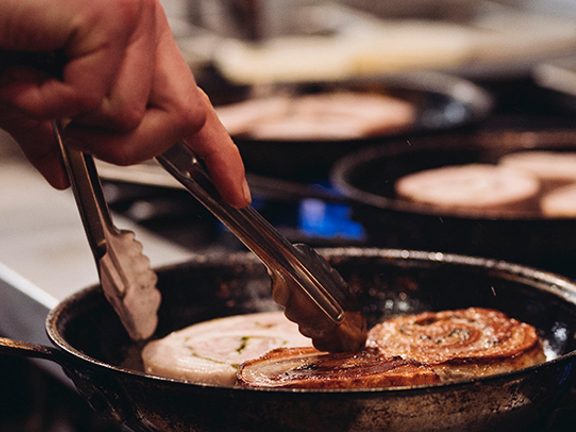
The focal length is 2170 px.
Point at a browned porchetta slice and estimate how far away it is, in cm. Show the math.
Pixel: (333, 369)
Opposite edges: (240, 369), (436, 375)
Apparent span = sqrt((436 - 240)^2 + (375 - 369)^2) = 196 px
True span ≈ 9.1 cm
Distance = focal length * true span / apparent span = 2170 * 9.1 / 196 = 100.8 cm
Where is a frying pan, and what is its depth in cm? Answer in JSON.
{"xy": [323, 408], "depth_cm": 94.0}
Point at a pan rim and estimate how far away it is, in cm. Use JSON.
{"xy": [504, 268], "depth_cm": 111.7}
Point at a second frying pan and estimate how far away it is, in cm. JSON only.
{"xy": [550, 233], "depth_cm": 119.4}
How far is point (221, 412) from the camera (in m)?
0.958
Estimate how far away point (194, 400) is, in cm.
95.9
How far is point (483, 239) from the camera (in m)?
1.222
